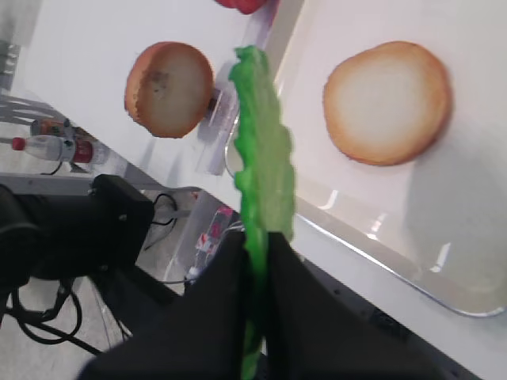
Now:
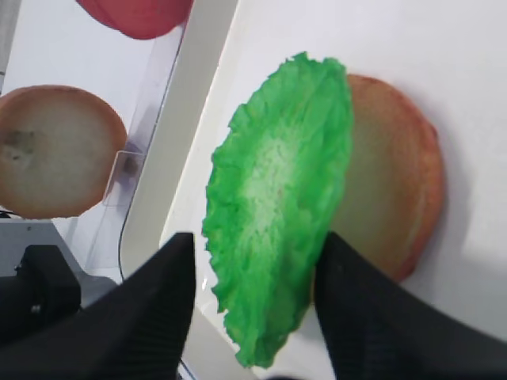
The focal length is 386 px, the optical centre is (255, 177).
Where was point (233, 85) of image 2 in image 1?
[306, 46]
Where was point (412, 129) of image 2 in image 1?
[436, 68]
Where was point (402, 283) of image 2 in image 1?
[425, 150]
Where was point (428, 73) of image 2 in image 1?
[441, 41]
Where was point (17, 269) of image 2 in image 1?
[91, 194]
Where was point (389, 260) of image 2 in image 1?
[423, 134]
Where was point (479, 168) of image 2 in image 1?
[466, 88]
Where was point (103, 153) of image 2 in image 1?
[200, 94]
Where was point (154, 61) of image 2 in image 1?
[230, 28]
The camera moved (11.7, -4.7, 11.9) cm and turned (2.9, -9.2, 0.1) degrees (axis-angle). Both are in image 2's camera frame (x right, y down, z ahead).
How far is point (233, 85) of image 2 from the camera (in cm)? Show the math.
In image 1: (306, 46)
Lens distortion: small
Without the rotation = (306, 46) rotated by (-2.9, 9.2, -0.1) degrees = (369, 63)
Disparity in x = 369 − 233 = 136 px
Pixels from centre = 369 − 255 = 114 px
Depth = (focal length × move right − pixels from centre × move ahead) ÷ disparity = (386 × 11.7 − 114 × 11.9) ÷ 136 = (4516.2 − 1356.6) ÷ 136 = 3159.6 ÷ 136 = 23.2 cm
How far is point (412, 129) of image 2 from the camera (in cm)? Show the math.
In image 1: (436, 68)
Lens distortion: small
Without the rotation = (436, 68) rotated by (-2.9, 9.2, -0.1) degrees = (515, 79)
Disparity in x = 515 − 412 = 103 px
Pixels from centre = 515 − 255 = 260 px
Depth = (focal length × move right − pixels from centre × move ahead) ÷ disparity = (386 × 11.7 − 260 × 11.9) ÷ 103 = (4516.2 − 3094) ÷ 103 = 1422.2 ÷ 103 = 13.8 cm
